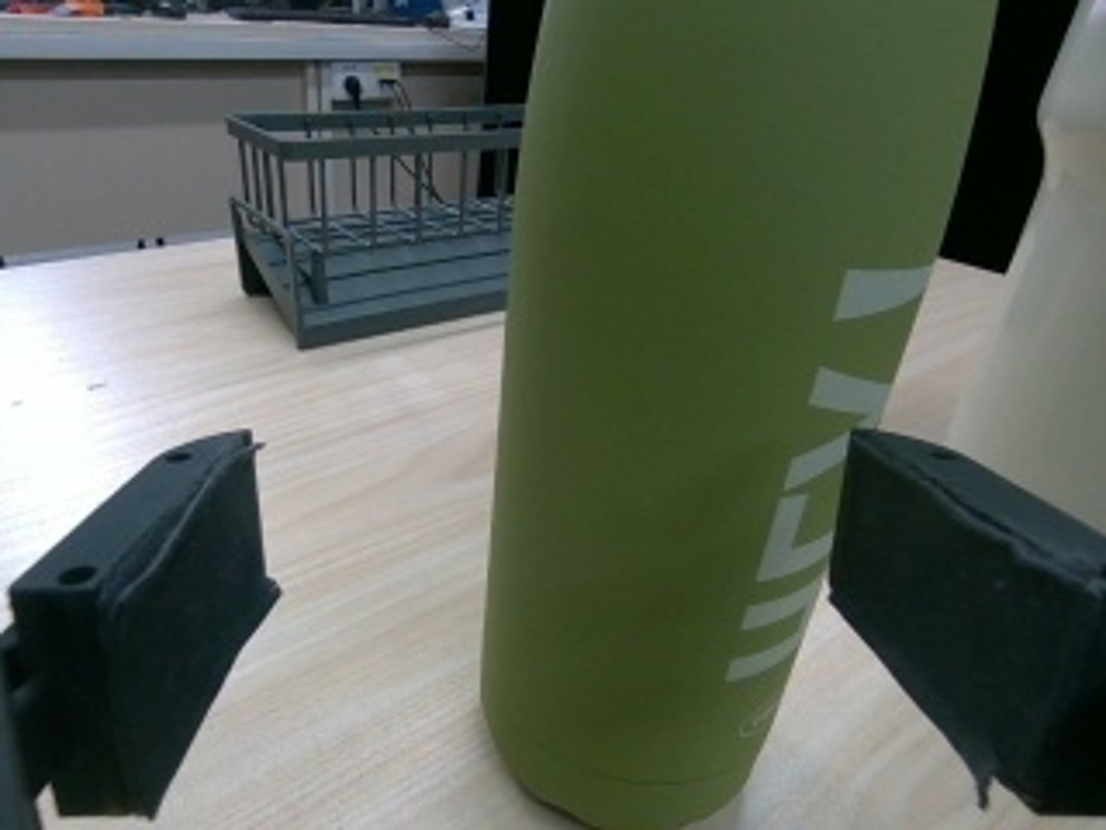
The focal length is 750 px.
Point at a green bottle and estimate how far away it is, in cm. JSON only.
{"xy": [748, 129], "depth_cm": 9.4}
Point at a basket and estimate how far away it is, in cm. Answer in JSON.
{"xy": [371, 233], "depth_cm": 45.4}
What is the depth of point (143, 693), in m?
0.069
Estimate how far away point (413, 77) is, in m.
1.778
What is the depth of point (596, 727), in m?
0.146
